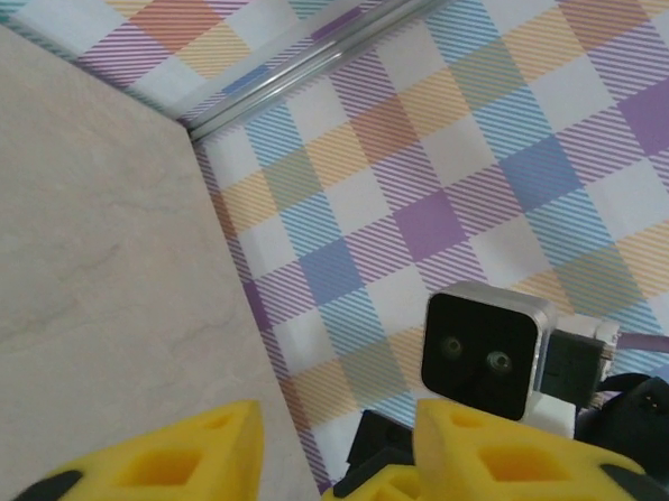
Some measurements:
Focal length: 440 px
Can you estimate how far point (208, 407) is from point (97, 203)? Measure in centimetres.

Approximately 25.2cm.

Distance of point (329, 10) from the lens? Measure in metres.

Approximately 0.677m.

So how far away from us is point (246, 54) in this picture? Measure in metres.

Approximately 0.693m.

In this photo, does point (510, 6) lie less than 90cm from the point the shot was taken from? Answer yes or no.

Yes.

